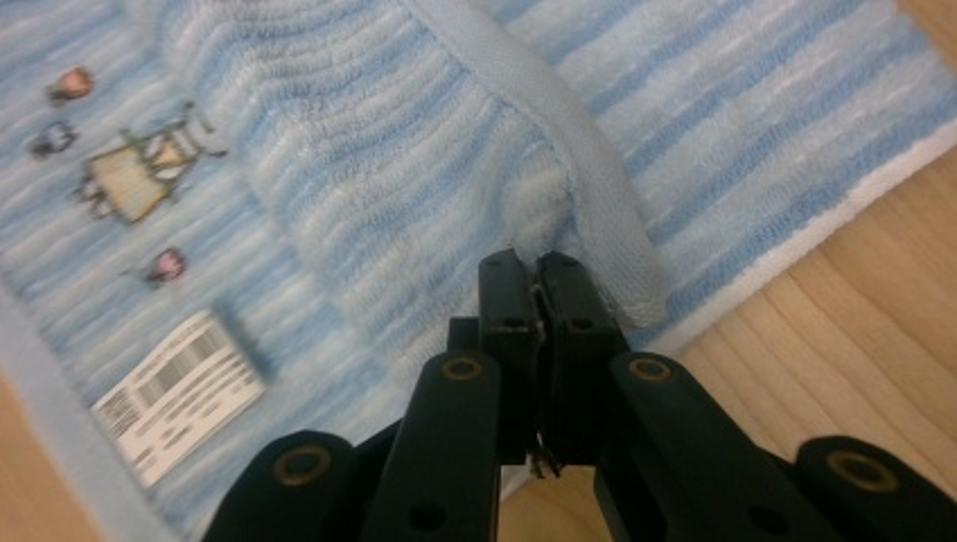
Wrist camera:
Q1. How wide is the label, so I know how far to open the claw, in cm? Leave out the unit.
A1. 3.4

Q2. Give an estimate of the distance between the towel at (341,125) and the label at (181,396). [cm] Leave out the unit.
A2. 7.6

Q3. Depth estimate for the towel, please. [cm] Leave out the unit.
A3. 12.8

